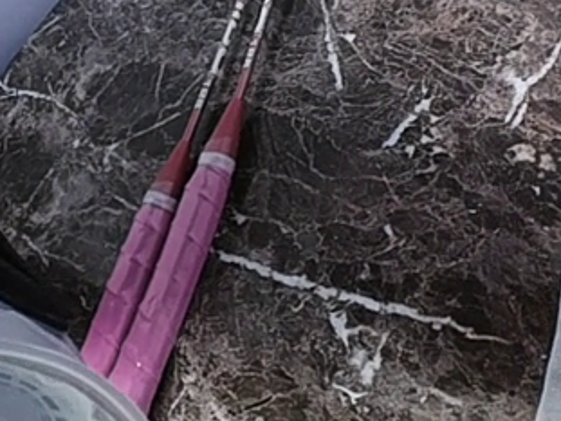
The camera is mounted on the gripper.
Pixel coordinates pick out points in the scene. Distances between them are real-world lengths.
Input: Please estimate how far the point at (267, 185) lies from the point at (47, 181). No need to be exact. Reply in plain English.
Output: Roughly 20 cm in a straight line.
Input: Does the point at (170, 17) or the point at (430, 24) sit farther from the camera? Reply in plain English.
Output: The point at (170, 17) is the more distant one.
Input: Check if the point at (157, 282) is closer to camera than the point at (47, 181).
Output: yes
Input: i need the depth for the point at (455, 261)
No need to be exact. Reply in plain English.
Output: Maybe 31 cm.
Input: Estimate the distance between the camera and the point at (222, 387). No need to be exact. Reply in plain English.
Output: Roughly 33 cm from the viewpoint.
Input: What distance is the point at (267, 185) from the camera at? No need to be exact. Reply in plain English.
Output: Depth: 38 cm.
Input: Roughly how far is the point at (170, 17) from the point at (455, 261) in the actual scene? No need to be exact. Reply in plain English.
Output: I'd say 32 cm.
